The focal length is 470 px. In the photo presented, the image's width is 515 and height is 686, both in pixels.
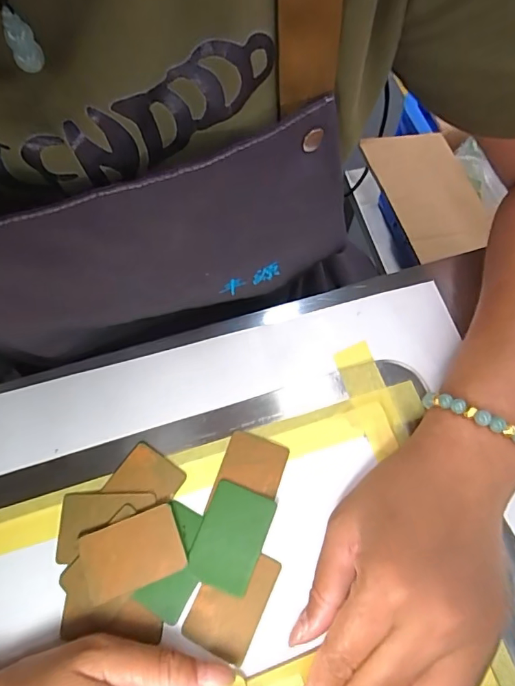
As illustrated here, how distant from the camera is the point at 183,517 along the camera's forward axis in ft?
0.844

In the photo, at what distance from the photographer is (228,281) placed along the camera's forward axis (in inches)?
10.71

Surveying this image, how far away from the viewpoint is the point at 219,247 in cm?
24.5

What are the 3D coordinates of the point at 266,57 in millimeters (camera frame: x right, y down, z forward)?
(4, -122, 200)

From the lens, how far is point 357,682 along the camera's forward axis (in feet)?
0.652

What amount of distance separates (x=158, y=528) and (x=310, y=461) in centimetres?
9.2

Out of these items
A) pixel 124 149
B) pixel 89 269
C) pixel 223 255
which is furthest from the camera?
pixel 223 255

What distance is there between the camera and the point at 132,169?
20.8 cm

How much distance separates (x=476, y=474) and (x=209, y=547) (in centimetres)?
14.3

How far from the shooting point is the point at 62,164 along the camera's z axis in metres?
0.190

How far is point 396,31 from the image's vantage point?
0.217m

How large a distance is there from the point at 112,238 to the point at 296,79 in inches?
4.34

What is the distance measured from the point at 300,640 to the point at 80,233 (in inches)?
8.56

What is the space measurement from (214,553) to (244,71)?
23.5 centimetres

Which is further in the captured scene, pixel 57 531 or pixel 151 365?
pixel 151 365

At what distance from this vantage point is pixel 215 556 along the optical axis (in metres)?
0.251

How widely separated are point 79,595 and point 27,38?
249 millimetres

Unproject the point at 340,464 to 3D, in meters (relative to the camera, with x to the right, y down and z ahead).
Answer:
(0.049, 0.071, 0.274)

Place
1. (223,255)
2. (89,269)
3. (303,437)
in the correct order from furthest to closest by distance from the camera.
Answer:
(303,437) > (223,255) > (89,269)

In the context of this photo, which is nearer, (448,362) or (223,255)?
(223,255)

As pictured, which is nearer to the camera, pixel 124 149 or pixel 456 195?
pixel 124 149

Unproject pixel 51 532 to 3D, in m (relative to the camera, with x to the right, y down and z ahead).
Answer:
(-0.114, 0.104, 0.257)

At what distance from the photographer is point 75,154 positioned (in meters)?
0.188
